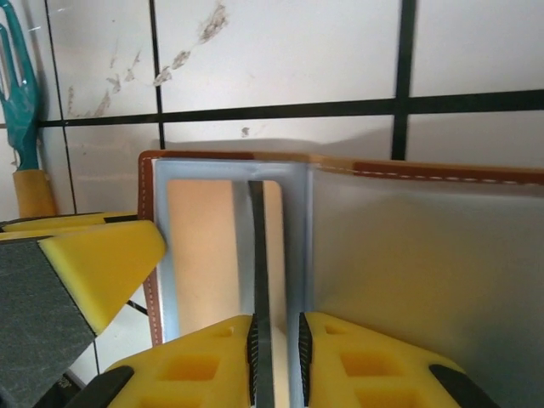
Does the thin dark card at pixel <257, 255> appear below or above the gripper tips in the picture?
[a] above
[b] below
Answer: a
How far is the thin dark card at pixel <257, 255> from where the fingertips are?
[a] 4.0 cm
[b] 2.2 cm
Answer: b
